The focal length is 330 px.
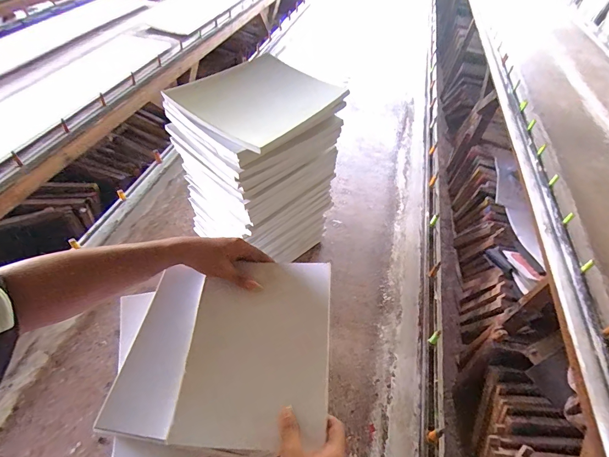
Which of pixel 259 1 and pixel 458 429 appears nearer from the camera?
pixel 458 429

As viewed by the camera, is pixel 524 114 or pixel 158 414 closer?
pixel 158 414

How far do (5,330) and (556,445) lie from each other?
1407mm

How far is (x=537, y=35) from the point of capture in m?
1.906

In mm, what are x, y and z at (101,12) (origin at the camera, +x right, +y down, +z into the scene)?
(-1083, -1153, 1768)

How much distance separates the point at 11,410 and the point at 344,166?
101.9 cm

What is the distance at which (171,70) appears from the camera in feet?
4.690

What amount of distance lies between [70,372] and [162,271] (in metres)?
0.355

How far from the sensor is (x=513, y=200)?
1620 mm

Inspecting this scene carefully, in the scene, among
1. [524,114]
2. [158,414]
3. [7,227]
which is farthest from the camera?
[524,114]

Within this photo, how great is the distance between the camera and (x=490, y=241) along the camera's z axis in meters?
1.564

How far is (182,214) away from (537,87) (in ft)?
5.324

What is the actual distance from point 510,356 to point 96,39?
2.034 metres

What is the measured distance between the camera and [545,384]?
3.605 ft

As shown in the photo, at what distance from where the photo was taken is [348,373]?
0.700 m

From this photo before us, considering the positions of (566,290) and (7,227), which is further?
(7,227)

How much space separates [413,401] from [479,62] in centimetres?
235.5

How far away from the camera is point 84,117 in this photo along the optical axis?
1133mm

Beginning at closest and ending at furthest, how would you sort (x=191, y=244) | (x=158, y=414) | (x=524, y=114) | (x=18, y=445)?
1. (x=158, y=414)
2. (x=191, y=244)
3. (x=18, y=445)
4. (x=524, y=114)

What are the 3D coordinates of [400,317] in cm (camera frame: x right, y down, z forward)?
(23.0, 21.4, 79.2)

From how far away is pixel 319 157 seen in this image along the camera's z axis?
2.312ft

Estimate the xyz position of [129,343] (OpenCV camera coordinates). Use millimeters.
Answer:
(-259, 171, 491)

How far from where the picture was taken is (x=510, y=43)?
5.728ft
